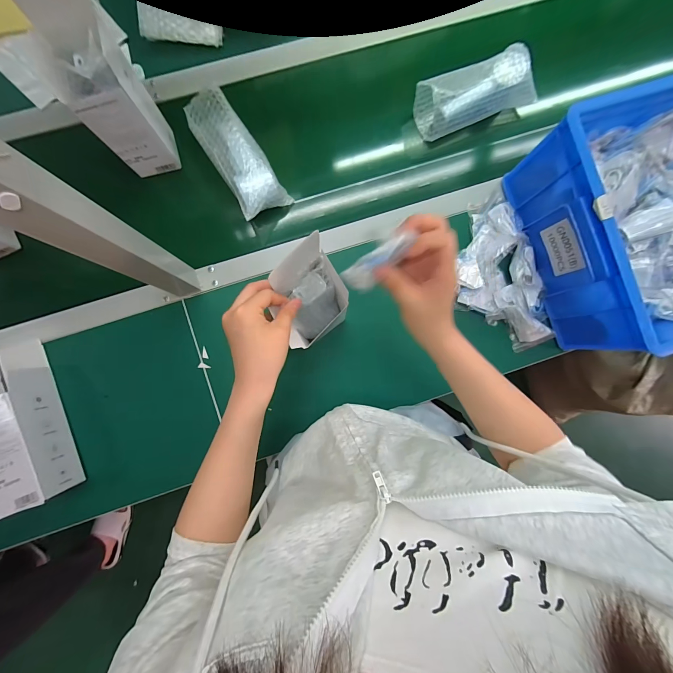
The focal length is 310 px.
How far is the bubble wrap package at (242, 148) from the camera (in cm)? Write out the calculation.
Edges: (197, 95), (269, 209)
True size ~ 22.1 cm
Size in pixels = sqrt((269 - 197)**2 + (209 - 95)**2) = 135 px
Distance = focal length * true size / size in pixels = 310 * 22.1 / 135 = 50.7 cm
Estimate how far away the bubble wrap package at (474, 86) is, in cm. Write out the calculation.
Edges: (413, 116), (532, 69)
True size ~ 22.1 cm
Size in pixels = sqrt((532 - 413)**2 + (116 - 69)**2) = 128 px
Distance = focal length * true size / size in pixels = 310 * 22.1 / 128 = 53.5 cm
